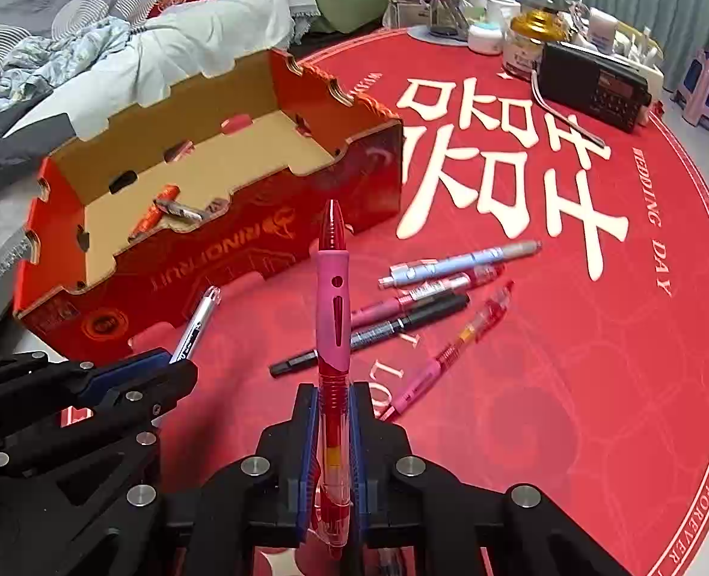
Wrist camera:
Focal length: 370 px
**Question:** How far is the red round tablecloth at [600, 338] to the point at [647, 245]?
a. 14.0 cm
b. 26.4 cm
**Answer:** a

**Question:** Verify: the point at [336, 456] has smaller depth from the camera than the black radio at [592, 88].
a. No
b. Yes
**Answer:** b

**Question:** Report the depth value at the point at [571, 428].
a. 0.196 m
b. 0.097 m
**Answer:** a

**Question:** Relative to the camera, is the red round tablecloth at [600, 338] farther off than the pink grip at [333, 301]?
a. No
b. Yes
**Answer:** b

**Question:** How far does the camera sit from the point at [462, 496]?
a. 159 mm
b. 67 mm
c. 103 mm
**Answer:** b

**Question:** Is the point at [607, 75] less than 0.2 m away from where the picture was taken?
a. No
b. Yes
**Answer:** a

